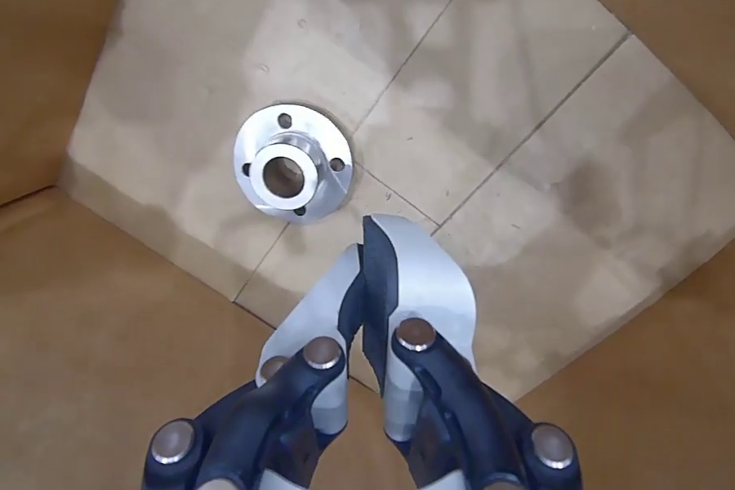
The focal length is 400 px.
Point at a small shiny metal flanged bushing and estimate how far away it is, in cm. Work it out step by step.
Location: (292, 158)
Endpoints: (233, 163), (352, 163)
Size in pixels = 352 - 233 = 119 px
True size ≈ 5.9 cm
Depth = focal length * true size / size in pixels = 400 * 5.9 / 119 = 19.8 cm
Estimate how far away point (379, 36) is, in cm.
16.5
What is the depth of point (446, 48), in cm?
16.4
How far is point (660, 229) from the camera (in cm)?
18.7
